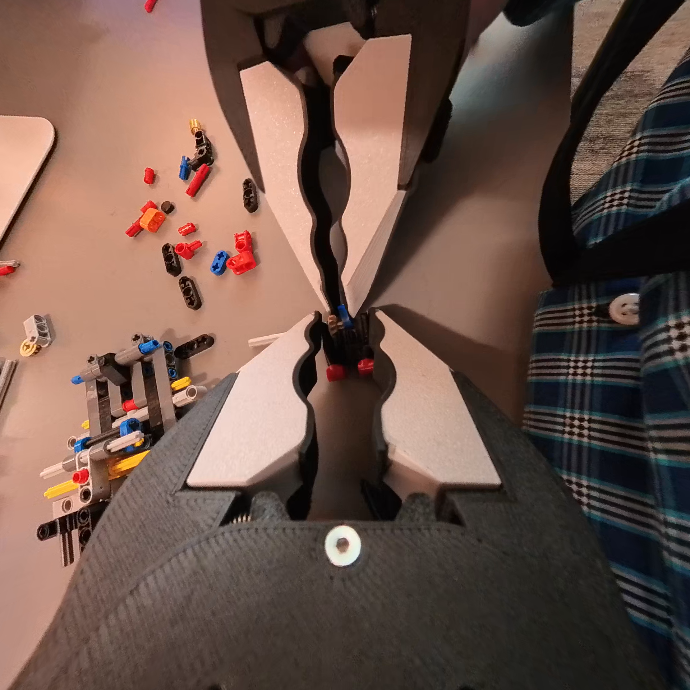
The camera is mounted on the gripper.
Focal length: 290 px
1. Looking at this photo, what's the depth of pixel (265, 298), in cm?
17 cm
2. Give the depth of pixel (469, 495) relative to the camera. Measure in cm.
6 cm
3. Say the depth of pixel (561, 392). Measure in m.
0.10 m
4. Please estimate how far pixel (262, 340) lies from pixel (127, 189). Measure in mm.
167 mm
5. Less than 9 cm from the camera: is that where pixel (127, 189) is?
no
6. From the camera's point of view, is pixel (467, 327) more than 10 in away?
no
